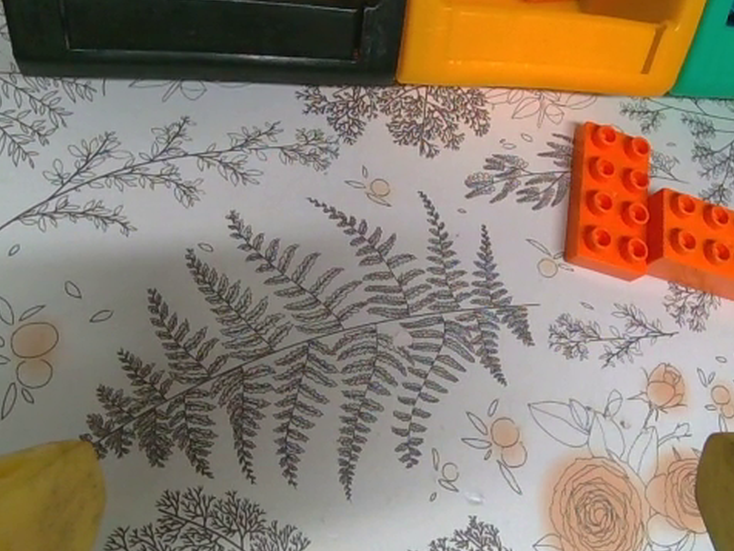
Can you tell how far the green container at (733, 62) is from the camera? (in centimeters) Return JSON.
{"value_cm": 24.9}
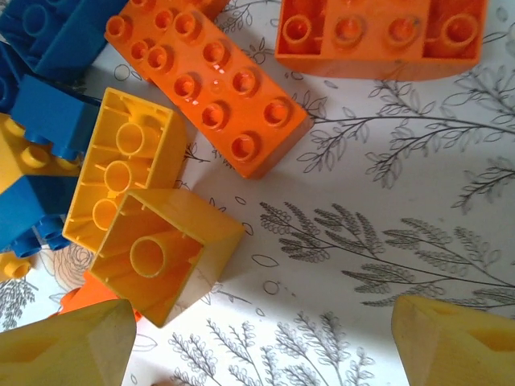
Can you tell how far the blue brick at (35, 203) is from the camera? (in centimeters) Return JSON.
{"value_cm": 12.5}
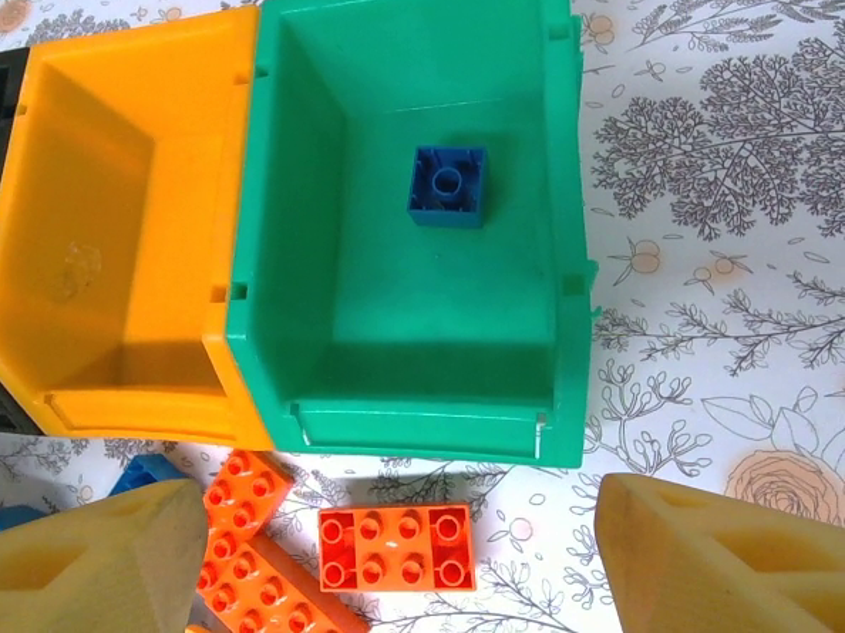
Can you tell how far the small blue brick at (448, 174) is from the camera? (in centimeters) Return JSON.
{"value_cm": 24.5}
